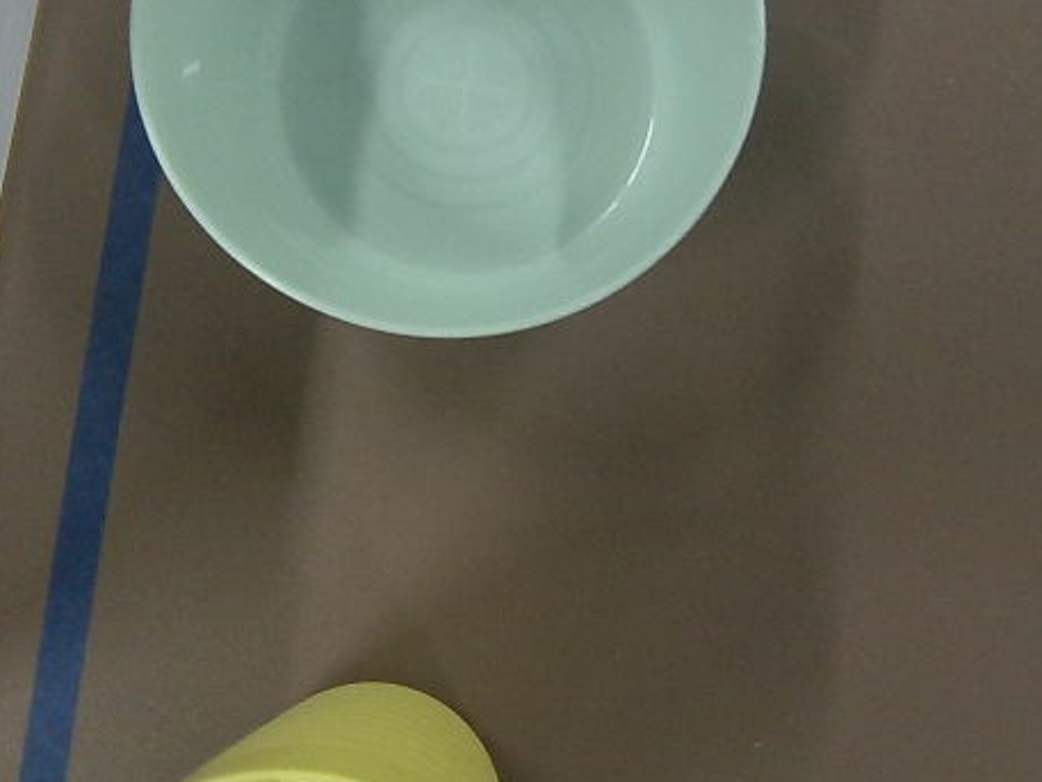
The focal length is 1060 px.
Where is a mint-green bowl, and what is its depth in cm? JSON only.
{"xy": [448, 10], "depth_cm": 24.3}
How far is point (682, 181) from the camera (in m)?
0.215
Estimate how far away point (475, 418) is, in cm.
23.9
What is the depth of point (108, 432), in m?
0.236
